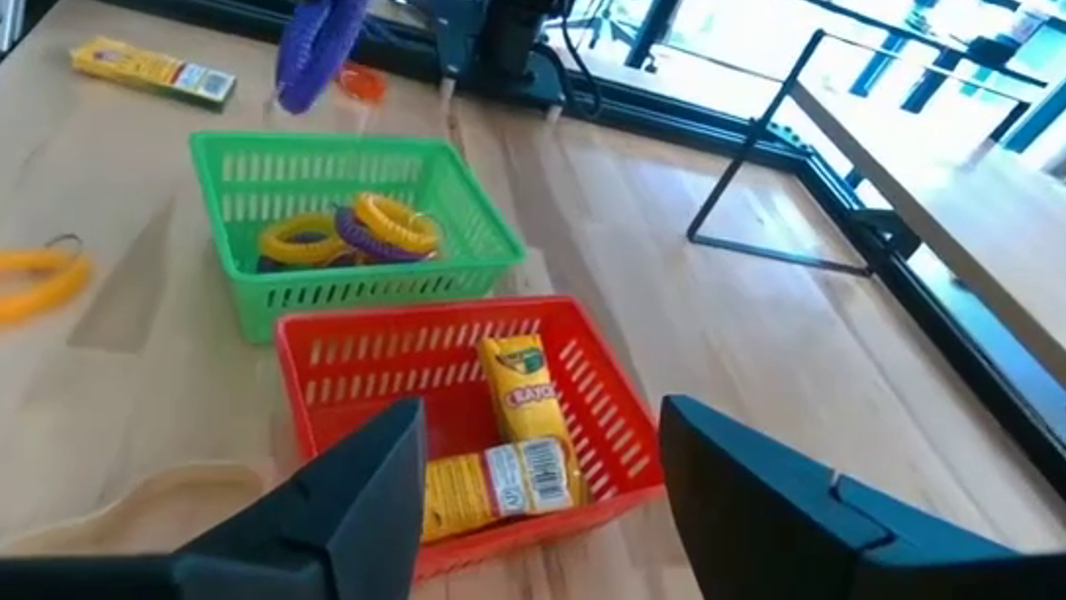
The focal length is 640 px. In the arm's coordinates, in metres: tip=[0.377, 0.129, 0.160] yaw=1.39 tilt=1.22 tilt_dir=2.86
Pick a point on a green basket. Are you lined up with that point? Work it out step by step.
Green basket: pixel (353, 232)
Where the gripper would land if it went straight down: below the picture
Offset right in the picture ~ -0.054 m
Offset up in the picture ~ 0.202 m
Picture right, in the arm's axes = (cos(yaw), sin(yaw)) = (cos(1.39), sin(1.39)) = (0.180, 0.984)
Picture up, in the arm's axes = (-sin(yaw), cos(yaw)) = (-0.984, 0.180)
Move = offset right * picture right + offset up * picture up = -0.054 * (0.180, 0.984) + 0.202 * (-0.984, 0.180) = (-0.208, -0.017) m
Goal = tip + move = (0.377, 0.129) + (-0.208, -0.017) = (0.169, 0.112) m
Distance to move = sqrt((-0.208)**2 + (-0.017)**2) = 0.209 m
Lined up (within 0.02 m)? 0.209 >= 0.02, so no
